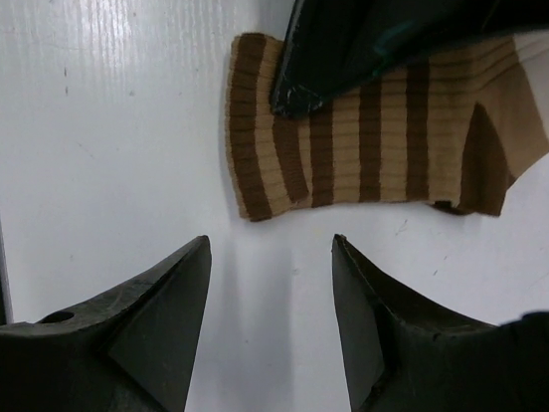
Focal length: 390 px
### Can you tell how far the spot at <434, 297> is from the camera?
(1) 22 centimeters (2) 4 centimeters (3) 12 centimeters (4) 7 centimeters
1

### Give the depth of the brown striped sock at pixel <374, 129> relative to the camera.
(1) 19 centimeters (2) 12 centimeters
1

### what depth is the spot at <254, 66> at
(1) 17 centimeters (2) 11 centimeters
1

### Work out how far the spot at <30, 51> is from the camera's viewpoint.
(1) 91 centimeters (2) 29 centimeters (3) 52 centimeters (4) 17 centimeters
4

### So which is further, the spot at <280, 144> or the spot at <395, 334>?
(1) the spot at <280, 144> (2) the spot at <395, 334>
1

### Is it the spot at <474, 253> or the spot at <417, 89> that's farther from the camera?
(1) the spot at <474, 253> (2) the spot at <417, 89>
1

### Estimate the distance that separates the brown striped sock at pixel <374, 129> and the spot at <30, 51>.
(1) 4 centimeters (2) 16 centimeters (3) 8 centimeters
2

